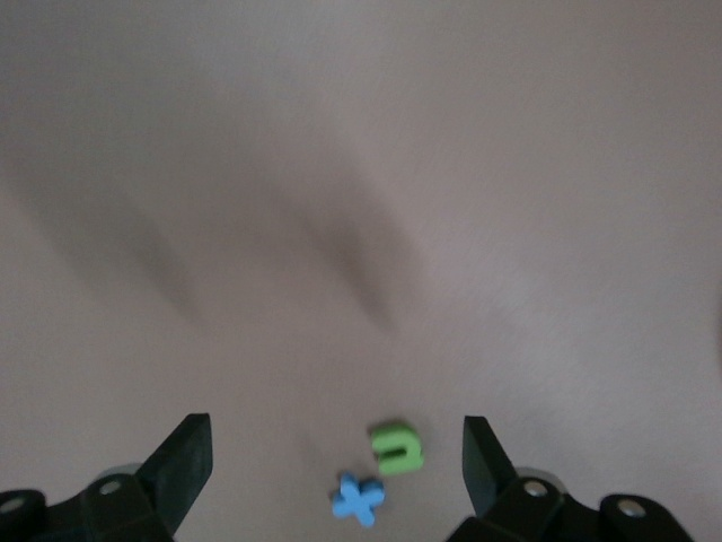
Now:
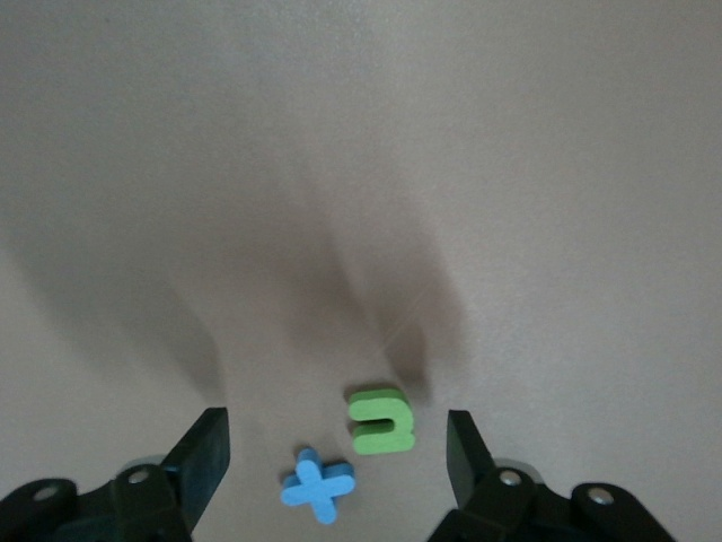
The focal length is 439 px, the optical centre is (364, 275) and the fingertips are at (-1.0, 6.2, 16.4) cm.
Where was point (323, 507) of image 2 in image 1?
[364, 515]
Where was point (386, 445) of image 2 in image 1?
[402, 467]
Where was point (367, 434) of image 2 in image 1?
[387, 460]
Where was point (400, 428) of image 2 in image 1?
[410, 454]
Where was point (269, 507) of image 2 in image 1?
[324, 520]
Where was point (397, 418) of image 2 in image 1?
[408, 447]
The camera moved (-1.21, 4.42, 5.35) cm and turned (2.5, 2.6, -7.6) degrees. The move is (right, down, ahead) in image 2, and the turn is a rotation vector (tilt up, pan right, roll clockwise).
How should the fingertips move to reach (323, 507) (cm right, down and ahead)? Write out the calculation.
Same point in image 1: (364, 515)
Lens distortion: small
With the camera's turn undone = (364, 515) rotated by (-2.5, -2.6, 7.6) degrees = (310, 538)
Parallax in y = 538 - 507 = 31 px
Pixels from centre = 538 - 275 = 263 px
Depth = (focal length * move down - pixels from centre * move ahead) / parallax = (439 * 4.42 - 263 * 5.35) / 31 = (1940.38 - 1407.05) / 31 = 533.33 / 31 = 17.2 cm
Right of the camera = (x - centre x) * depth / focal length = (323 - 364) * 17.2 / 439 = -1.6 cm
Down from the camera = (y - centre y) * depth / focal length = (507 - 275) * 17.2 / 439 = 9.1 cm
From the fingertips = (right, down, depth) - fingertips = (-1.6, 9.1, 17.2) - (-1.0, 6.2, 16.4) = (-0.6, 2.9, 0.8) cm
Is that point where the fingertips would close? no
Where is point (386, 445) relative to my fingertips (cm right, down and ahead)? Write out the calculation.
Same point in image 1: (402, 467)
Lens distortion: small
With the camera's turn undone = (402, 467) rotated by (-2.5, -2.6, 7.6) degrees = (355, 492)
Parallax in y = 492 - 445 = 47 px
Pixels from centre = 492 - 275 = 217 px
Depth = (focal length * move down - pixels from centre * move ahead) / parallax = (439 * 4.42 - 217 * 5.35) / 47 = (1940.38 - 1160.95) / 47 = 779.43 / 47 = 16.6 cm
Right of the camera = (x - centre x) * depth / focal length = (386 - 364) * 16.6 / 439 = 0.8 cm
Down from the camera = (y - centre y) * depth / focal length = (445 - 275) * 16.6 / 439 = 6.4 cm
From the fingertips = (right, down, depth) - fingertips = (0.8, 6.4, 16.6) - (-1.0, 6.2, 16.4) = (1.8, 0.2, 0.2) cm
Is that point where the fingertips would close? yes
